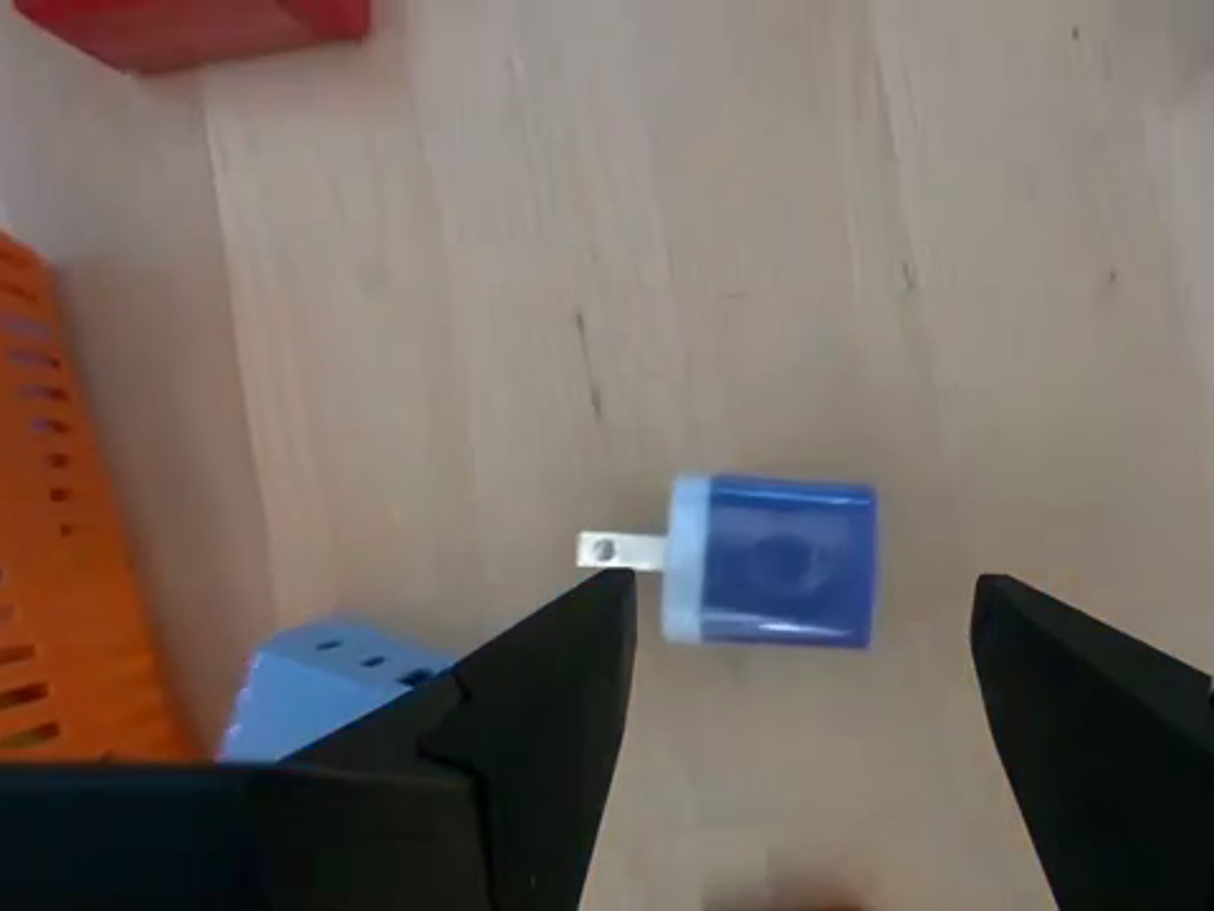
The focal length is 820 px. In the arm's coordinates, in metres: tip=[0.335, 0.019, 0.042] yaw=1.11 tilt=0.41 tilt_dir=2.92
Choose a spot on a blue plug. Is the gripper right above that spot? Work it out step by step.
Blue plug: pixel (770, 563)
Spot straight below the gripper: (803, 589)
Gap right in the image ≈ -0.006 m
Gap up in the image ≈ 0.005 m
Image right, in the arm's axes = (cos(yaw), sin(yaw)) = (cos(1.11), sin(1.11)) = (0.445, 0.896)
Image up, in the arm's axes = (-sin(yaw), cos(yaw)) = (-0.896, 0.445)
Move = gap right × image right + gap up × image up = -0.006 × (0.445, 0.896) + 0.005 × (-0.896, 0.445) = (-0.007, -0.003) m
Goal = tip + move = (0.335, 0.019) + (-0.007, -0.003) = (0.328, 0.016) m
Length of the move = √((-0.007)² + (-0.003)²) = 0.008 m
Lined up (within 0.02 m)? 0.008 < 0.02, so yes
